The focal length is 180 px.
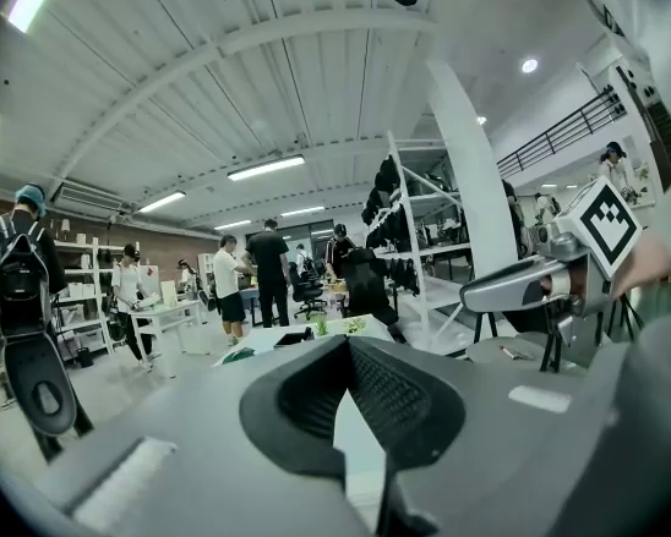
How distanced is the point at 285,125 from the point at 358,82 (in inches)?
41.13

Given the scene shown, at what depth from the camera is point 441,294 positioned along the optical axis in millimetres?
1469

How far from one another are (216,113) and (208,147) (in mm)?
680

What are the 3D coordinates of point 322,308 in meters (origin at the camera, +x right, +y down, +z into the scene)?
(-0.267, 0.838, 3.810)

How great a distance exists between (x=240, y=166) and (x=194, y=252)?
10.858ft

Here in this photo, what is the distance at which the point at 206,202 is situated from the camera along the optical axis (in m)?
3.681

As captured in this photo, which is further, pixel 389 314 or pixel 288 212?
pixel 288 212

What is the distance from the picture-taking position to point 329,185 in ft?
13.590

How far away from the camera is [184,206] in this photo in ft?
11.618

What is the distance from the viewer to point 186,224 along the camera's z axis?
4286 millimetres

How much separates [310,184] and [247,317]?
332.2cm

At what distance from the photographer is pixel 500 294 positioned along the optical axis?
0.140 m

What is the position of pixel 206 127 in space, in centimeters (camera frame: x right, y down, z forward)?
(-159.5, -165.0, 160.9)

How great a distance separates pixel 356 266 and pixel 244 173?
2052 millimetres

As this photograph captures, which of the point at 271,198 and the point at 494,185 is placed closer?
the point at 494,185

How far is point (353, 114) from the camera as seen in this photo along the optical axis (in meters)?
1.890

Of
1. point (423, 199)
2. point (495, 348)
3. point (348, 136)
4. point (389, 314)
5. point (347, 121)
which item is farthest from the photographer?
point (348, 136)

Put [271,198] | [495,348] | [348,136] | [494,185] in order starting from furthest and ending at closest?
[271,198] → [348,136] → [494,185] → [495,348]

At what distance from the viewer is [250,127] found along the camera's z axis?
183.2 cm

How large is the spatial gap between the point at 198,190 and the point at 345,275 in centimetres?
341.8

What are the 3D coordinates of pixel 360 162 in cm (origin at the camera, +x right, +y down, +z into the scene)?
(47.4, -205.1, 319.1)

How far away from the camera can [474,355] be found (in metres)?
0.821

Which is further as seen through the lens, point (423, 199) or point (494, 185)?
point (423, 199)
